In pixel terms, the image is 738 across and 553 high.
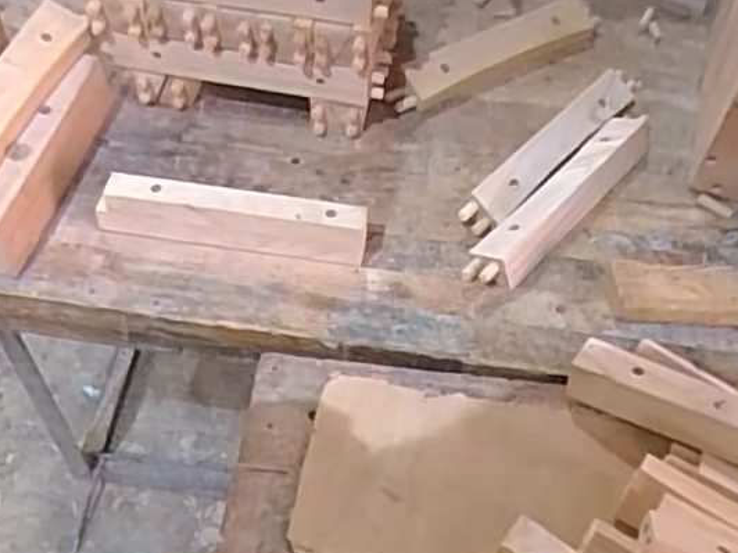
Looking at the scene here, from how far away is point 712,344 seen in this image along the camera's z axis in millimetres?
676

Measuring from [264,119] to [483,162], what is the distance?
0.727 ft

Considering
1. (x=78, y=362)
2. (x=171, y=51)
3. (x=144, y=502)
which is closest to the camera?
(x=171, y=51)

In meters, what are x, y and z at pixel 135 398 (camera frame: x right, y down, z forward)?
(-0.394, 0.206, 1.367)

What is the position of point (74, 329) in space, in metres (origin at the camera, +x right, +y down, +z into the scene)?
(-0.254, 0.046, 0.702)

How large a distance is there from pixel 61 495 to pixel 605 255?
1.039m

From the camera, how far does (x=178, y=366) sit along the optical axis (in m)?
1.483

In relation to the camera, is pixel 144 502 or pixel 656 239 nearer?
pixel 656 239

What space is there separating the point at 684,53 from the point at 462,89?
0.848 feet

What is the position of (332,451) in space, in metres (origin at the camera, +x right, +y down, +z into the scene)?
(-0.027, 0.128, 0.588)

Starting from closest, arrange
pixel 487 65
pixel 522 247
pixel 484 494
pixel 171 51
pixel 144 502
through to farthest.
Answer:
pixel 484 494 < pixel 522 247 < pixel 171 51 < pixel 487 65 < pixel 144 502

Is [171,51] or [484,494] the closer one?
[484,494]

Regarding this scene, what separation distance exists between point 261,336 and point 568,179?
31.6cm

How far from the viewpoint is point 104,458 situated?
1.386 metres

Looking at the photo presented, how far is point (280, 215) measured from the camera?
0.680 m

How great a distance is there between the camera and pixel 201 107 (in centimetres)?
82.4

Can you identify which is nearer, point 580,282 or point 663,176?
point 580,282

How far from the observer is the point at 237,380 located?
4.806ft

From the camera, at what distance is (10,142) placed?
71.2 centimetres

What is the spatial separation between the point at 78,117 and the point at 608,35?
0.572 metres

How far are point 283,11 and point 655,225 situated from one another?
390 millimetres

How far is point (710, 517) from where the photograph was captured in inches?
21.22

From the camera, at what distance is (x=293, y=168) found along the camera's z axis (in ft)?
2.565
